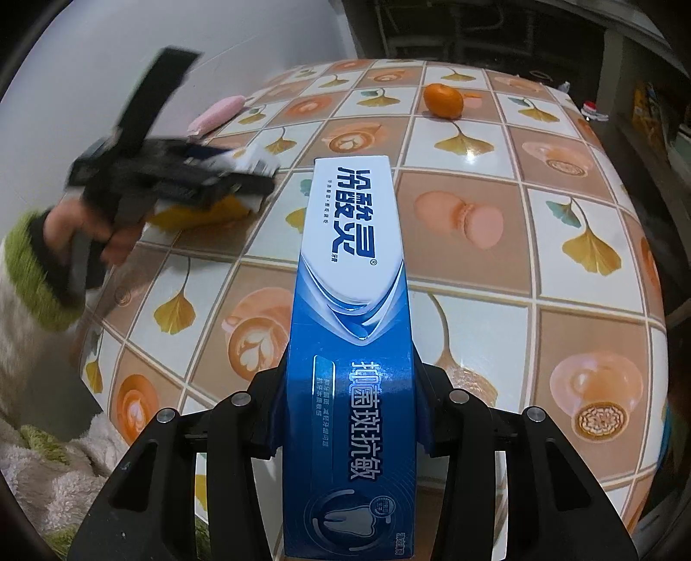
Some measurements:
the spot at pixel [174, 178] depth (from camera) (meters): 0.12
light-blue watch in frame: 0
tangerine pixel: [443, 101]
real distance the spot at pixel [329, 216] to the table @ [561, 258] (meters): 0.15
